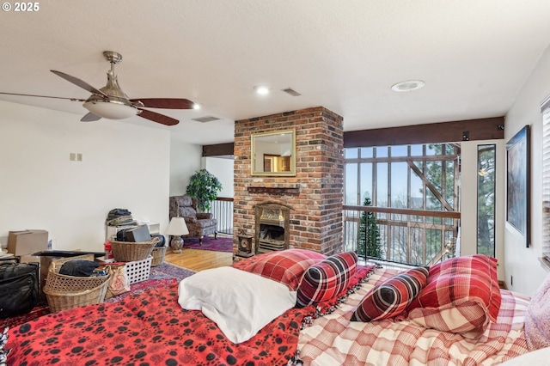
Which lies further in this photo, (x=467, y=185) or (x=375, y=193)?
(x=375, y=193)

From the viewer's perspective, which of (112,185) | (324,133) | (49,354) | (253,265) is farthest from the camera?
(112,185)

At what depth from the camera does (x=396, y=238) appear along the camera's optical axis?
5.91 meters

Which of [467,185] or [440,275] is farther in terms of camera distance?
[467,185]

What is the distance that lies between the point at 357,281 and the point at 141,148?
4299mm

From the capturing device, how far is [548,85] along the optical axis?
192 centimetres

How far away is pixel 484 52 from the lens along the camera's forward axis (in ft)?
6.70

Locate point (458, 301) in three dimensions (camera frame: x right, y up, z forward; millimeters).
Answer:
(865, -557, 1329)

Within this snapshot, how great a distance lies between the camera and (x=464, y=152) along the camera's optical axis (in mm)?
4082

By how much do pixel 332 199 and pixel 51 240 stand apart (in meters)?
3.80

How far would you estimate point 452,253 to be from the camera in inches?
188

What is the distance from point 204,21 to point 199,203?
18.7 ft

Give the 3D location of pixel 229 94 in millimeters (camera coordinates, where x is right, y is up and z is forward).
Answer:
(-488, 963, 3051)

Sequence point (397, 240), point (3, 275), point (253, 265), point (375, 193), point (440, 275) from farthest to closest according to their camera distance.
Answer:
point (375, 193) → point (397, 240) → point (3, 275) → point (253, 265) → point (440, 275)

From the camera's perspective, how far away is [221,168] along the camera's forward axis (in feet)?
27.0

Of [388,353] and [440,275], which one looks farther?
[440,275]

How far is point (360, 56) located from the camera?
2.11 metres

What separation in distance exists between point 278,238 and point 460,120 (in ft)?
10.4

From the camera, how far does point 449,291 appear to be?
1.38 metres

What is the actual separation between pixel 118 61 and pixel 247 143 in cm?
229

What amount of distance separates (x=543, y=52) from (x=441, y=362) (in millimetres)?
2271

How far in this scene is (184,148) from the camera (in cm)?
703

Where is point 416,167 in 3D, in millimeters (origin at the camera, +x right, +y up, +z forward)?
(3434, 386, 6848)
